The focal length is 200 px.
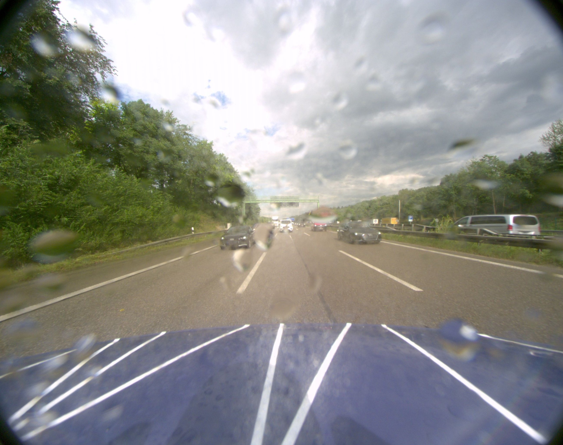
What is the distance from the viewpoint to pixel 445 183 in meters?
65.2

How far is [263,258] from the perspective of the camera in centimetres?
926

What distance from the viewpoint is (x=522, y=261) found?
644 centimetres

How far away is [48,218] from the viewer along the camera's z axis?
1033cm

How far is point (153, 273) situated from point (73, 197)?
836 centimetres

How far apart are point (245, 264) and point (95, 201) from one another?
36.7 ft

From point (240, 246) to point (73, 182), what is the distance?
11208 millimetres

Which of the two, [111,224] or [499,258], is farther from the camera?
[111,224]

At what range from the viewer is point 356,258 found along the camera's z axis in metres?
8.65

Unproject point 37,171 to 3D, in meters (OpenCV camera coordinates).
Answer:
(-12.39, -2.68, 9.98)

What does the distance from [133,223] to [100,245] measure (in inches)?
107

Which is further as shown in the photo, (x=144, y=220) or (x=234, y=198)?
(x=234, y=198)

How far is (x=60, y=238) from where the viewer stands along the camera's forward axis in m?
9.76

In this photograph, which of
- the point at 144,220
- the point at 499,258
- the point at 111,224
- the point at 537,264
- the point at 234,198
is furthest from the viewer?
the point at 234,198

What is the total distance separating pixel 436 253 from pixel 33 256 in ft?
59.8

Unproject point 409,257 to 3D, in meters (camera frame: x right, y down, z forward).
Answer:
(5.37, 1.39, 8.38)

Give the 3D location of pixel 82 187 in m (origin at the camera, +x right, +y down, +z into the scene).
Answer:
(-11.75, -2.18, 11.59)

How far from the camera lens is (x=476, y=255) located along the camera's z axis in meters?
7.93

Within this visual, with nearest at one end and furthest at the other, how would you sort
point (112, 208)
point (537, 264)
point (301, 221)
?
1. point (537, 264)
2. point (112, 208)
3. point (301, 221)

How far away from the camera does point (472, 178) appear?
44094mm

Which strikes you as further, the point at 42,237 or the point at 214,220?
the point at 214,220

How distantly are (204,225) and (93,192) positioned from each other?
1713 cm

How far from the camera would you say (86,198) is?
1135cm
